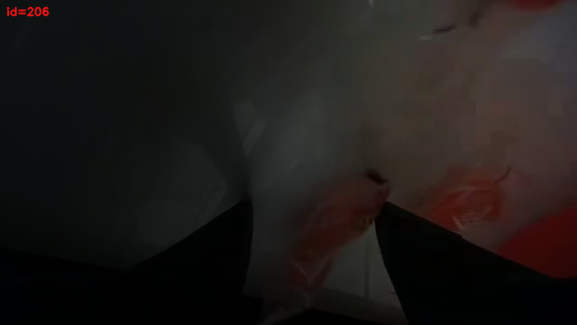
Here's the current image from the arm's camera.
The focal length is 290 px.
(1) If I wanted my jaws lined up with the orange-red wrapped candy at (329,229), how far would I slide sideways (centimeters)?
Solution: right 0.5
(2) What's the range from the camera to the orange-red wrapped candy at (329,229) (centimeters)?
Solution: 11.3
